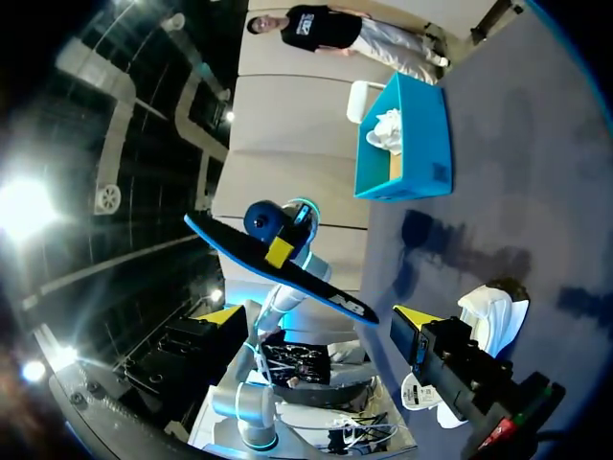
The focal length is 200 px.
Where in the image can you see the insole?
(308, 284)

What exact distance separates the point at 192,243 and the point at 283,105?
4.616 m

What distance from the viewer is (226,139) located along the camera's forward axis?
4.671 metres

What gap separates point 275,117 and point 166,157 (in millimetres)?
3292

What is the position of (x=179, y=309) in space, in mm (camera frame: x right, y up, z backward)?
(-3818, -1996, -4261)

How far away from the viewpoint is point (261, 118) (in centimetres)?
163.1

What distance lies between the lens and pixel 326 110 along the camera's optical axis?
5.382 ft

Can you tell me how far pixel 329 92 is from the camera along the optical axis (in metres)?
1.558

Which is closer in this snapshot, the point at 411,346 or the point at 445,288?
the point at 411,346

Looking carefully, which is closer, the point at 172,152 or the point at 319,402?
the point at 319,402

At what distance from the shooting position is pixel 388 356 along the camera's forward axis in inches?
22.94

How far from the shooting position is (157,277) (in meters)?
3.486

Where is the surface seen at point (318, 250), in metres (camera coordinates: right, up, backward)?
(-0.011, -0.131, -1.782)

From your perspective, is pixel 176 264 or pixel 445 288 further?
pixel 176 264

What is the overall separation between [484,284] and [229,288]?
88.88 inches

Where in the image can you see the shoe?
(488, 311)

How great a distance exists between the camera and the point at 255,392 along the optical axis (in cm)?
39.3

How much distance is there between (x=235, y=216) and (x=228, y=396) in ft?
4.850

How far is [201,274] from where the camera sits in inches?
200.66
